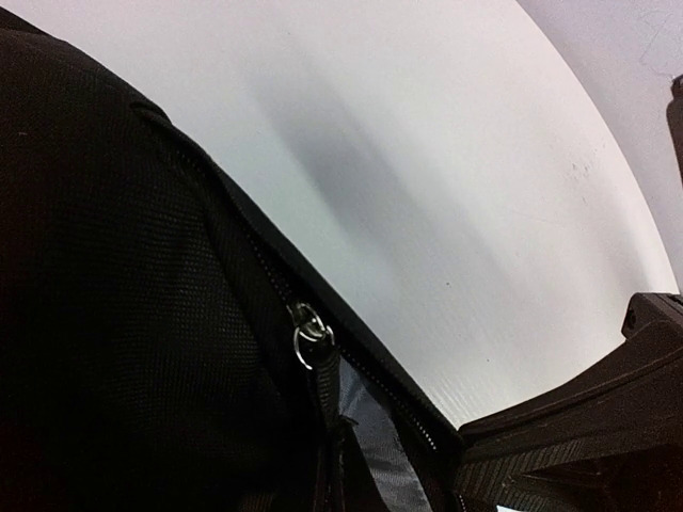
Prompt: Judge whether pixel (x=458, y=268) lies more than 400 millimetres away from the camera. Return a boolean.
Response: False

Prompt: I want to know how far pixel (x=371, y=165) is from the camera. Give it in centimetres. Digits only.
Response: 19.9

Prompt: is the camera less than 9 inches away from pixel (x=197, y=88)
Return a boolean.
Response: True

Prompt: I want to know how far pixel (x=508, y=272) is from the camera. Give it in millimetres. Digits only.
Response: 218

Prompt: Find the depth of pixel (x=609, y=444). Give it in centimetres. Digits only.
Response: 6.1

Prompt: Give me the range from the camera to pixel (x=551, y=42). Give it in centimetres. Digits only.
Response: 35.4

